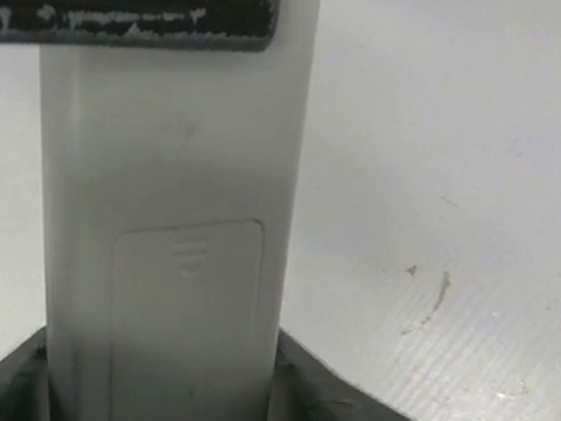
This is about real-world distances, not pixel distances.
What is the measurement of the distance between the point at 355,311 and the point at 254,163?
24.3 centimetres

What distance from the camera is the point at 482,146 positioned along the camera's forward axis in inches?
13.21

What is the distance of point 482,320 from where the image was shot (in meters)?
0.326

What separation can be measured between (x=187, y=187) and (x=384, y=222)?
249 mm

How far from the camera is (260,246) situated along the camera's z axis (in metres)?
0.105

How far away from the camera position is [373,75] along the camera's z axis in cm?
34.5

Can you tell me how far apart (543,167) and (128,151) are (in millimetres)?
278

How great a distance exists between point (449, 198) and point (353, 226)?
4.6 centimetres

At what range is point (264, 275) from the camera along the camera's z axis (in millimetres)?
108

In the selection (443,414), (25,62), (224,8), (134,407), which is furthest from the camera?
(25,62)

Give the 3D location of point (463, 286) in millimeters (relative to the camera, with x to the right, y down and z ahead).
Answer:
(83, 36, 329)

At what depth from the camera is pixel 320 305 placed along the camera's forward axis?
33.5 centimetres

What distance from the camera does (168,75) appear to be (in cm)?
8.9

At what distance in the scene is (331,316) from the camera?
334mm

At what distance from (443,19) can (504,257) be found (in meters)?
0.117

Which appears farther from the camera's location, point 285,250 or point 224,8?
point 285,250

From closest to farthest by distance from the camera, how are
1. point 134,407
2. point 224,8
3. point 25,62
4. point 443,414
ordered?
point 224,8 → point 134,407 → point 443,414 → point 25,62

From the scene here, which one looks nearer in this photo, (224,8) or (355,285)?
(224,8)

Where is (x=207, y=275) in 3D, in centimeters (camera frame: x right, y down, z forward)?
(-1.1, 1.0, 10.2)

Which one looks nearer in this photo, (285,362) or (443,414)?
(285,362)

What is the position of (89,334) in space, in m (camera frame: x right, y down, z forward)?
(-0.028, 0.019, 0.096)

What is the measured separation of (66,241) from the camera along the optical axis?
0.301ft

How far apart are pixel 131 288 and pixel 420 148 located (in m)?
0.261
